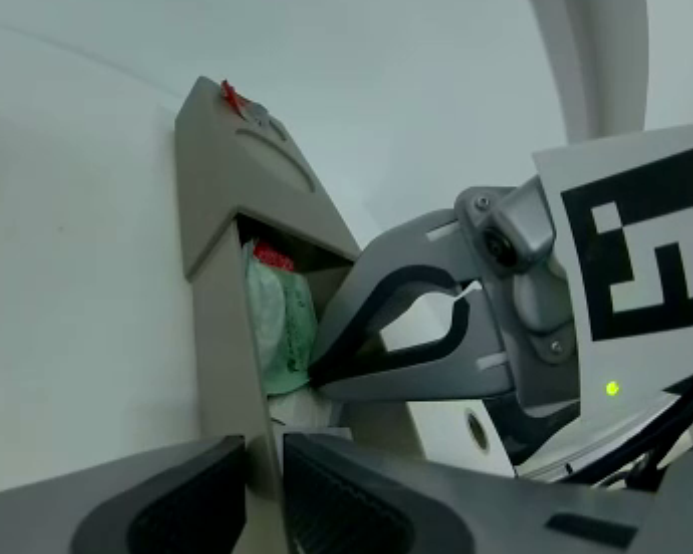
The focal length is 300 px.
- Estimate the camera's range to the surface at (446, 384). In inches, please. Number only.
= 6
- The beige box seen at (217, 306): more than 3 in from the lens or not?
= Yes.
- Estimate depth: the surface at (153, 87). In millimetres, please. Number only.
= 327
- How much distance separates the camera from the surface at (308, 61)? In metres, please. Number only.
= 0.42
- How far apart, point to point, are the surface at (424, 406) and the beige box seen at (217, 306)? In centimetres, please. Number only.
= 26
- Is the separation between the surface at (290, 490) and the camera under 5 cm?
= No.
